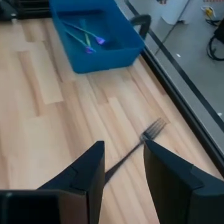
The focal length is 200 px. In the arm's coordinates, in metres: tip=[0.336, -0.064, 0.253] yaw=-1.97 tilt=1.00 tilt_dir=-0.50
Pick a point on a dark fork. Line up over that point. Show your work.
Dark fork: at (137, 145)
Spot straight below the gripper: (87, 222)
Gap right in the image: about 0.093 m
Gap up in the image: about 0.141 m
Image right, in the arm's axes = (cos(yaw), sin(yaw)) = (cos(-1.97), sin(-1.97)) = (-0.389, -0.921)
Image up, in the arm's axes = (-sin(yaw), cos(yaw)) = (0.921, -0.389)
Move = gap right * image right + gap up * image up = 0.093 * (-0.389, -0.921) + 0.141 * (0.921, -0.389) = (0.094, -0.141) m
Goal = tip + move = (0.336, -0.064) + (0.094, -0.141) = (0.430, -0.205) m
Length of the move = sqrt(0.094^2 + (-0.141)^2) = 0.169 m
Lined up already (within 0.02 m)? 0.169 >= 0.02, so no
